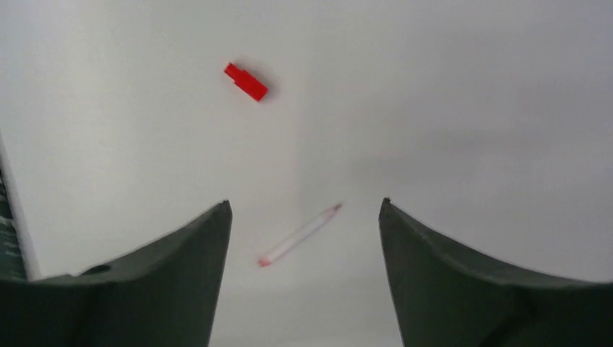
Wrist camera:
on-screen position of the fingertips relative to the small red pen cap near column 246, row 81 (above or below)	below
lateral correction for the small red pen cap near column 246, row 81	left
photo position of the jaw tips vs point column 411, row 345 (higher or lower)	higher
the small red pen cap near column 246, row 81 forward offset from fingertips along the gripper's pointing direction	0.118 m
